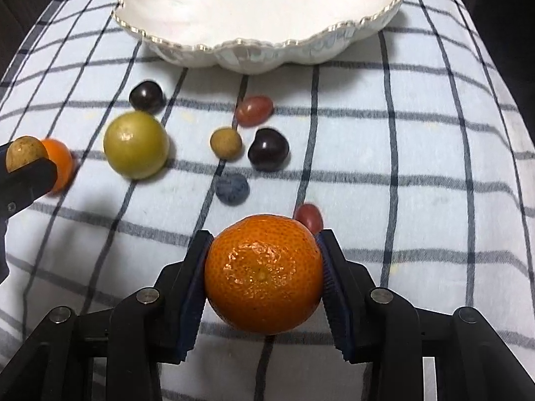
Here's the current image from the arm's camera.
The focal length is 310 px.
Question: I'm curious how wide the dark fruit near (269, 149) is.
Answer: 2.4 centimetres

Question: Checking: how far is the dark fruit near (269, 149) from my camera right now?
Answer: 20.0 centimetres

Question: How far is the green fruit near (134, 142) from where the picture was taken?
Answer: 18.9 centimetres

